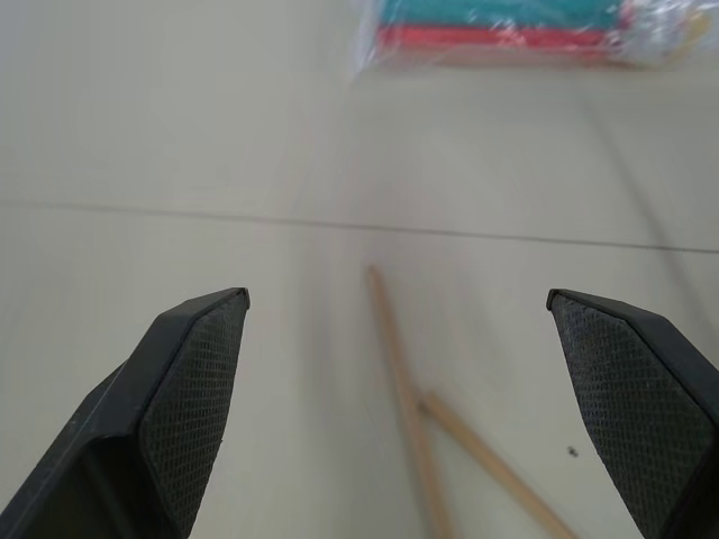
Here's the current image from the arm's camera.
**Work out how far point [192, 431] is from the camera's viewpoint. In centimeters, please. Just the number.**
7.0

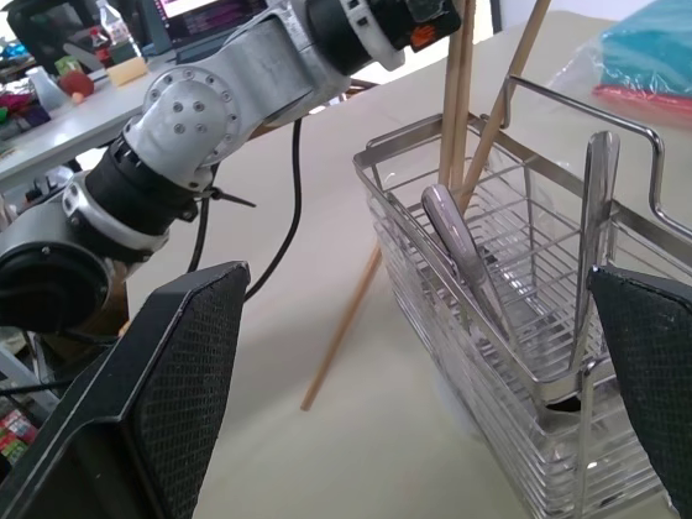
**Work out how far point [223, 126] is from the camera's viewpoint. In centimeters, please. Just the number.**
26.6

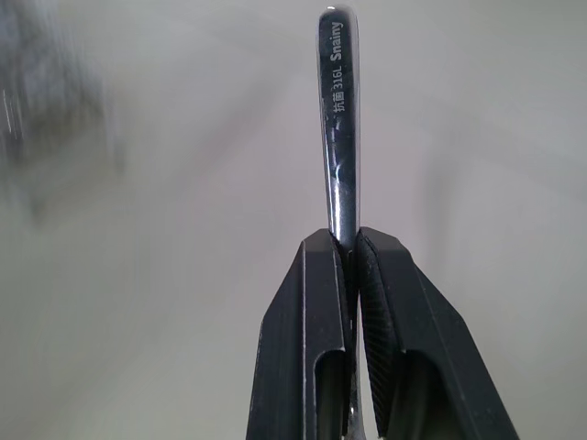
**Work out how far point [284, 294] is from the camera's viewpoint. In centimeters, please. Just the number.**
7.1

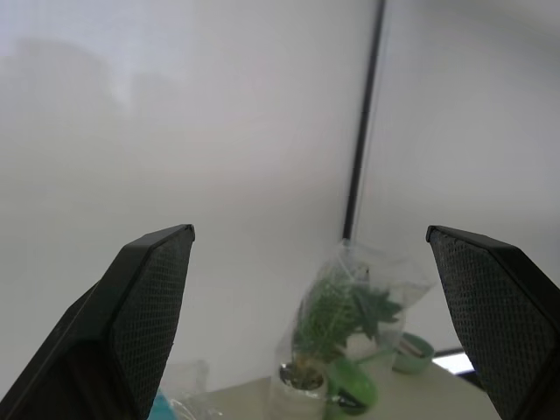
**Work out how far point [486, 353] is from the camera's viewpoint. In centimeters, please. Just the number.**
7.5

